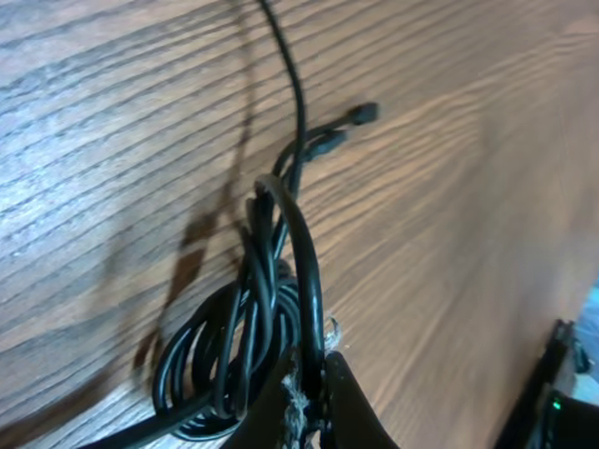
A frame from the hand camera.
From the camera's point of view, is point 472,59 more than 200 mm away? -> yes
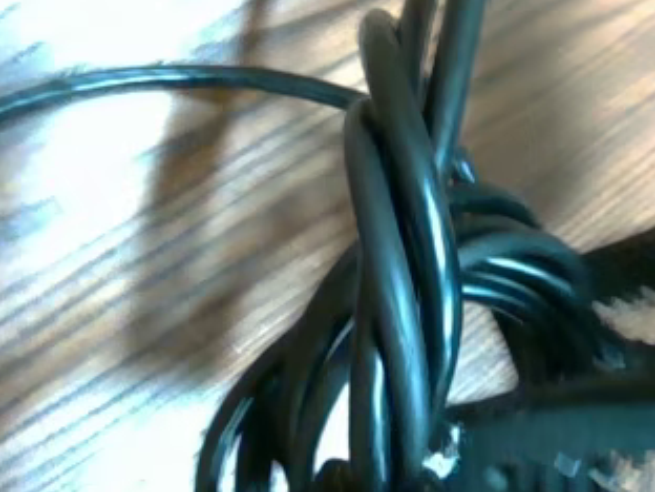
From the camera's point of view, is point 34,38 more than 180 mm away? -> no
